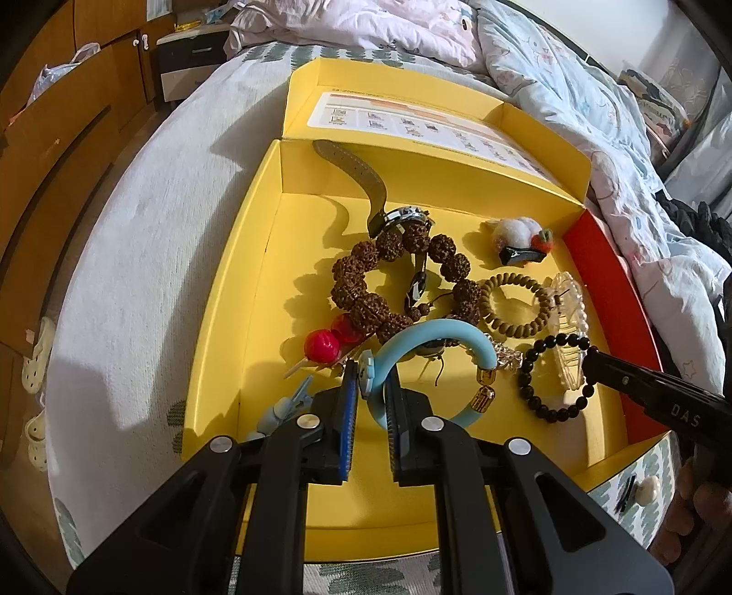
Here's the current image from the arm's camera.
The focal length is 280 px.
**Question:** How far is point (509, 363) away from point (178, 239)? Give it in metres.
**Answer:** Roughly 0.251 m in a straight line.

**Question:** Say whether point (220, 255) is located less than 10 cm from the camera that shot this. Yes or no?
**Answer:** No

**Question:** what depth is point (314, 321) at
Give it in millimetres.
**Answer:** Roughly 172 mm.

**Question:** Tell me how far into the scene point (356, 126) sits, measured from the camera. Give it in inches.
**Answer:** Its depth is about 8.7 in.

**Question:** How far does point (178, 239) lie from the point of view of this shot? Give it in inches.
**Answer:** It's 6.8 in away.

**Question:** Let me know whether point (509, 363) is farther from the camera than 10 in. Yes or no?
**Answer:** No

